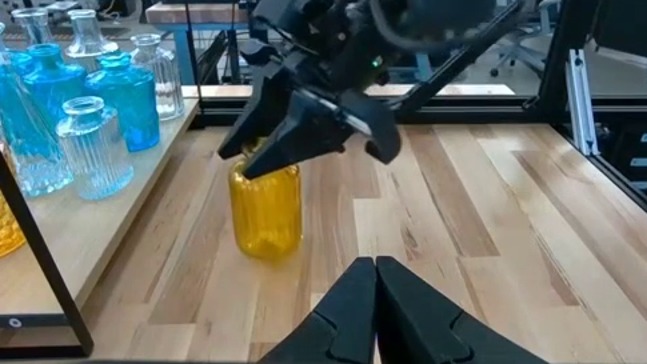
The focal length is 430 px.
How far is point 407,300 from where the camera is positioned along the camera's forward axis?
0.077 metres

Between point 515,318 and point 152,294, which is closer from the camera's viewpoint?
point 515,318

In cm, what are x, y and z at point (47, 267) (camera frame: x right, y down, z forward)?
(-16.9, 5.3, 26.7)

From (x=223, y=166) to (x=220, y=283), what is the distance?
214 mm

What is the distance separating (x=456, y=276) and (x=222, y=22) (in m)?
1.463

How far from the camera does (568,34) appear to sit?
59.0 centimetres

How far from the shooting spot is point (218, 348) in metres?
0.314

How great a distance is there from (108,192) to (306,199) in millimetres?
197

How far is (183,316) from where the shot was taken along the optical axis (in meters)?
0.341

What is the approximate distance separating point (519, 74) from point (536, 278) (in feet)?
11.524

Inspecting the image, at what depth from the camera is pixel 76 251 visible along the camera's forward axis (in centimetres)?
34.3

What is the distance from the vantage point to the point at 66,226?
0.372m

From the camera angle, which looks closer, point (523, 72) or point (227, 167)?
point (227, 167)

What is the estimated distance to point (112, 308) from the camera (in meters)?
0.348

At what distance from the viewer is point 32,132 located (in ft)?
1.335

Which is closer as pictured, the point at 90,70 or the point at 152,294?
the point at 152,294

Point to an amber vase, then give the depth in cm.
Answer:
(266, 208), 36.7 cm

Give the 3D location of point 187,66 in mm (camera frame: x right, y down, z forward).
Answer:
(-503, -430, 1642)
